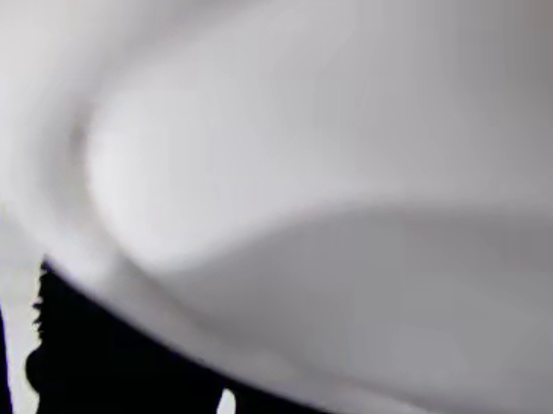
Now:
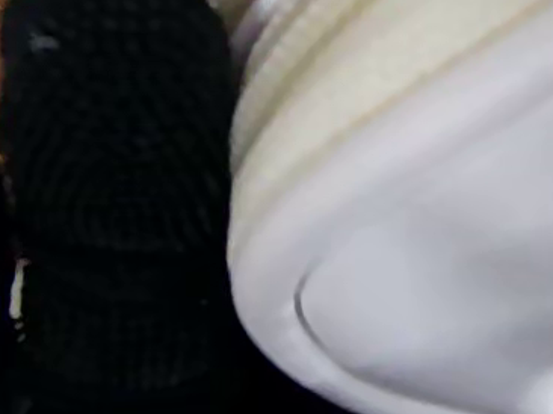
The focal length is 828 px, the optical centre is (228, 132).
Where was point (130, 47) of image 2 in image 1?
moved
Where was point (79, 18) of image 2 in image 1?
moved
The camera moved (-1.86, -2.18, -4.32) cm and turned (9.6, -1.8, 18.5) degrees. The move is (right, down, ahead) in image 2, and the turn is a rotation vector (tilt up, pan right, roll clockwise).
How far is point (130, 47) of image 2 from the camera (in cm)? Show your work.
Same point in image 1: it moved, so can't triangulate
Depth by eye ≈ 7.0 cm
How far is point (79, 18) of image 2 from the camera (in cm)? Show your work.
Same point in image 1: it moved, so can't triangulate
Depth by eye ≈ 7.0 cm
